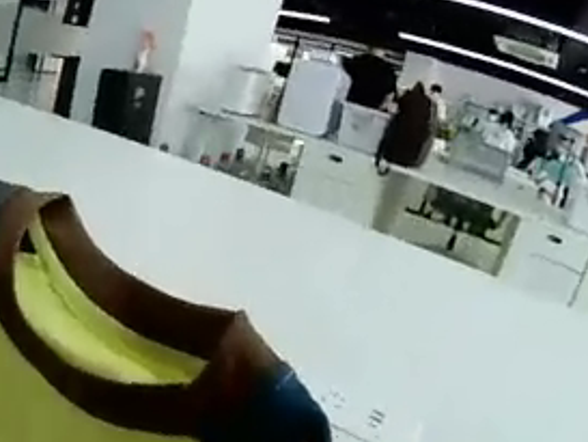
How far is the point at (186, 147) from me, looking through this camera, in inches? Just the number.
117.2
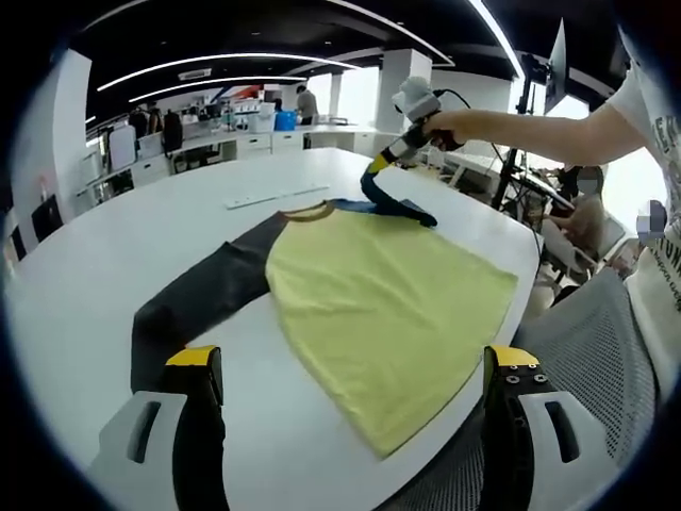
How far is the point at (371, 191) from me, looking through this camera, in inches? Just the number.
17.5
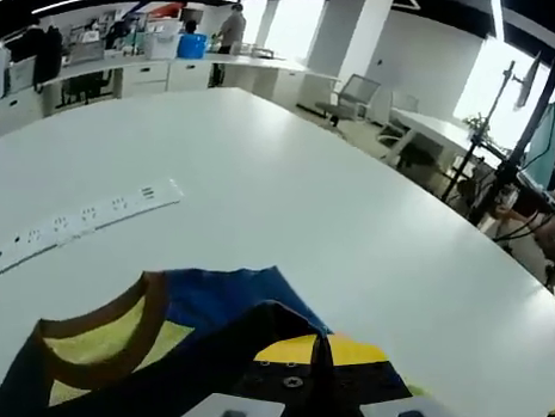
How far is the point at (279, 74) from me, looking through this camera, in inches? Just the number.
99.4
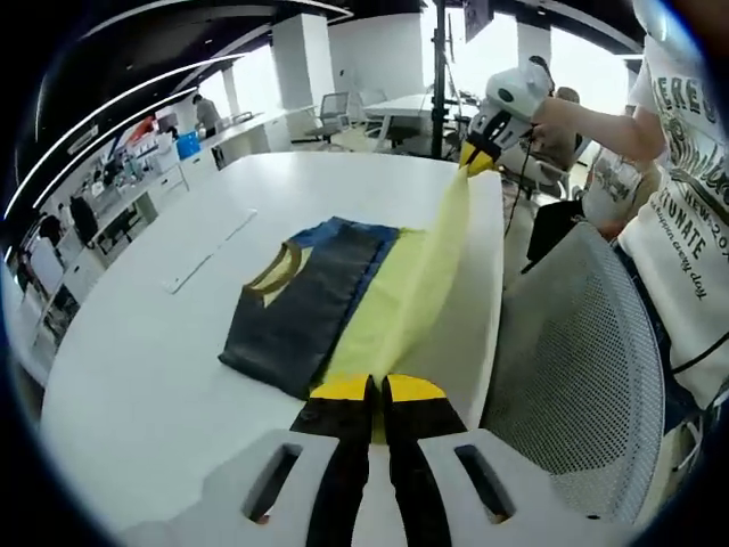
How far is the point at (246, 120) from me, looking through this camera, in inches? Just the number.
132.4
